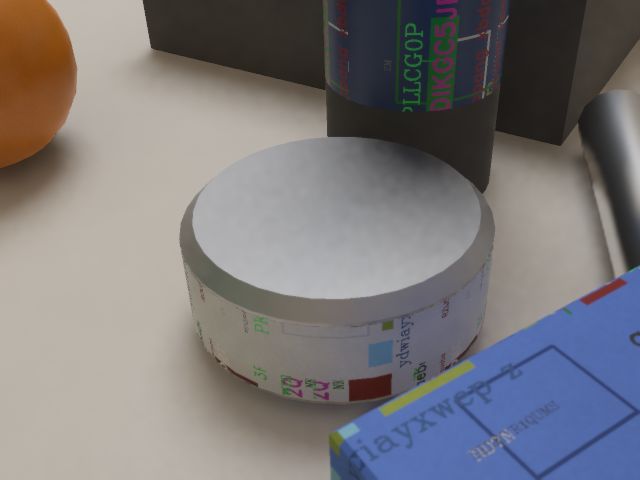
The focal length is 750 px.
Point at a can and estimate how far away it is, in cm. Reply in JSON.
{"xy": [338, 268], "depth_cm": 18.0}
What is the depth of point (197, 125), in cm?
31.8
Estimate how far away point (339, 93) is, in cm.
24.5
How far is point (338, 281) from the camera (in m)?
0.176
